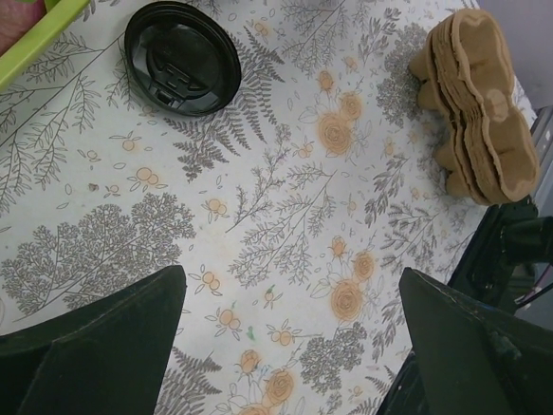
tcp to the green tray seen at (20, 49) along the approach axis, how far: 4.1 inches
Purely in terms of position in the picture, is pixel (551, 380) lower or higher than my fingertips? lower
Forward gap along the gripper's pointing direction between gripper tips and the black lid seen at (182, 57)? 8.7 inches
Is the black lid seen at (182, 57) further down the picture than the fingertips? no
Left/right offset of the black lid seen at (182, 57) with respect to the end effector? left: 3.7 inches
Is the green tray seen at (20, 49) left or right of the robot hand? left
